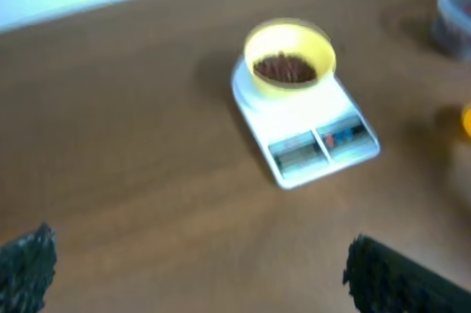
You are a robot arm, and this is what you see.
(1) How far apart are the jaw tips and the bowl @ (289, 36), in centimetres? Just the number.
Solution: 42.2
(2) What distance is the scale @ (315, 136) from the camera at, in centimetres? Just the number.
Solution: 42.9
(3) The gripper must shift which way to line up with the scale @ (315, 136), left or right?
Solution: right
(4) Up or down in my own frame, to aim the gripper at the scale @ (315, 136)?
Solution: down
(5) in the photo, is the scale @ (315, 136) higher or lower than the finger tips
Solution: higher
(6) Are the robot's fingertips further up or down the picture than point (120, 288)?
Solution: up
